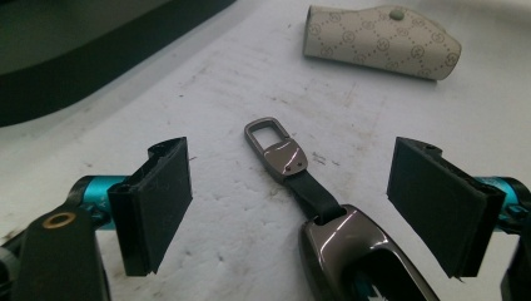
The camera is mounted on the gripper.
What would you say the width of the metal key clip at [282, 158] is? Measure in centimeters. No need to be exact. About 2 cm.
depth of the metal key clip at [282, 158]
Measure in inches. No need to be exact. The camera is 6 in from the metal key clip at [282, 158].
